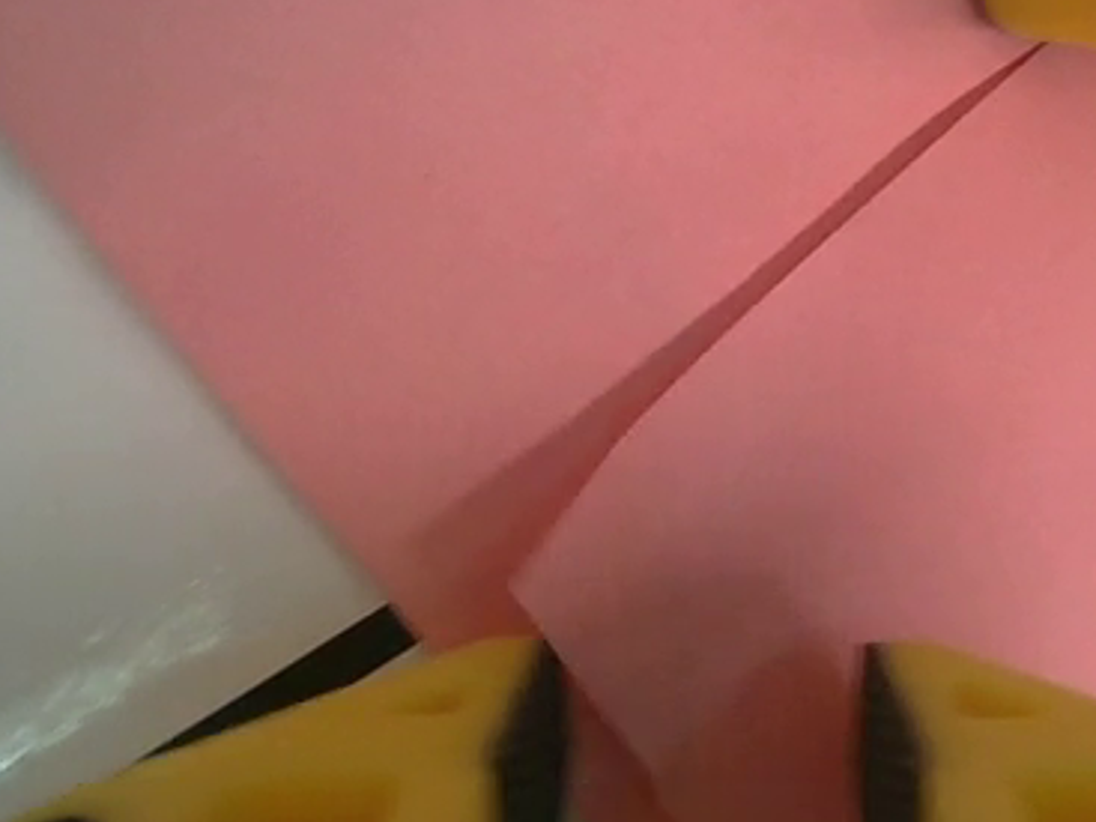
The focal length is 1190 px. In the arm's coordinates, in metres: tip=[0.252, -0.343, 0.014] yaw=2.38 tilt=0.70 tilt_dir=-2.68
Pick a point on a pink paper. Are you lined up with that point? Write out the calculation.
Pink paper: pixel (915, 452)
Where the gripper would land, going straight down: (690, 682)
Error right in the picture ~ 0.021 m
Error up in the picture ~ 0.020 m
Picture right, in the arm's axes = (cos(yaw), sin(yaw)) = (cos(2.38), sin(2.38)) = (-0.724, 0.690)
Picture up, in the arm's axes = (-sin(yaw), cos(yaw)) = (-0.690, -0.724)
Move = error right * picture right + error up * picture up = 0.021 * (-0.724, 0.690) + 0.020 * (-0.690, -0.724) = (-0.029, 0.000) m
Goal = tip + move = (0.252, -0.343) + (-0.029, 0.000) = (0.223, -0.343) m
Length of the move = sqrt((-0.029)**2 + 0.000**2) = 0.029 m
Lined up (within 0.02 m)? 0.029 >= 0.02, so no
